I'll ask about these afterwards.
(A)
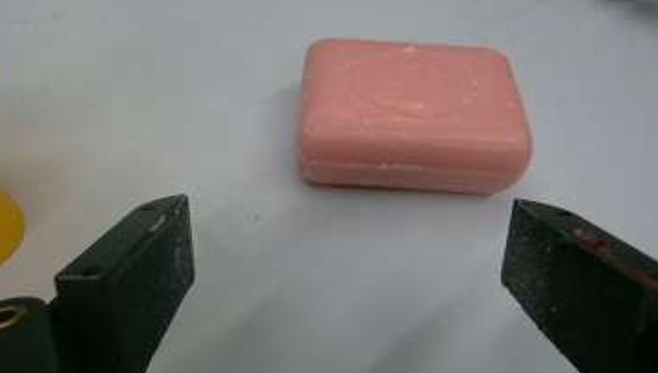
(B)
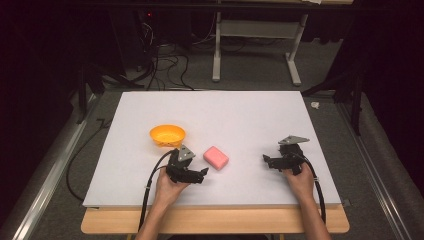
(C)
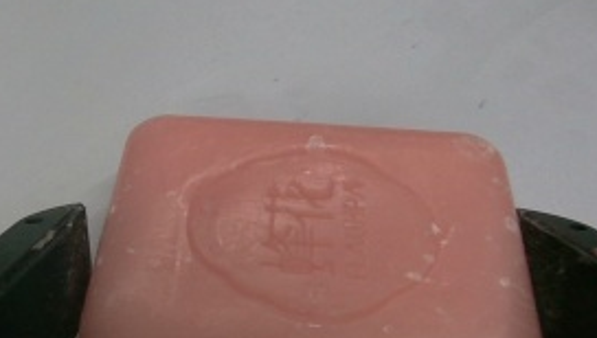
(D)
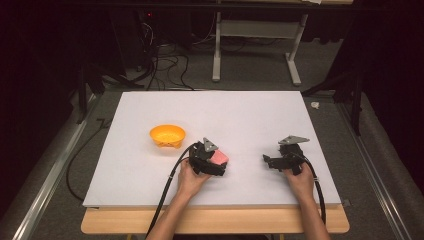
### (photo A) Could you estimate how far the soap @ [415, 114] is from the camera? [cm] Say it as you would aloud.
thirteen centimetres

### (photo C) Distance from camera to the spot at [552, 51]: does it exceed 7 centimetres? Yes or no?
yes

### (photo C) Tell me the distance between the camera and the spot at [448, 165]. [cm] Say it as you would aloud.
eight centimetres

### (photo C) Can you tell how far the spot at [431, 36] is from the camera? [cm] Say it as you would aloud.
fifteen centimetres

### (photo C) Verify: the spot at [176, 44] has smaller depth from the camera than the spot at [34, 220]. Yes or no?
no

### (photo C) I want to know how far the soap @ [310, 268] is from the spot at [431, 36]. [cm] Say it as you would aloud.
eleven centimetres

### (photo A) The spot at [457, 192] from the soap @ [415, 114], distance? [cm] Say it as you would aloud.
four centimetres

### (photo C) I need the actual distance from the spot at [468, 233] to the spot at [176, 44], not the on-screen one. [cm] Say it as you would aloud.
ten centimetres

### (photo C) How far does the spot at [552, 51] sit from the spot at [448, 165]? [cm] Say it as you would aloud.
nine centimetres

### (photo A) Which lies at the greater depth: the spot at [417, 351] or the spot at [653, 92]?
the spot at [653, 92]

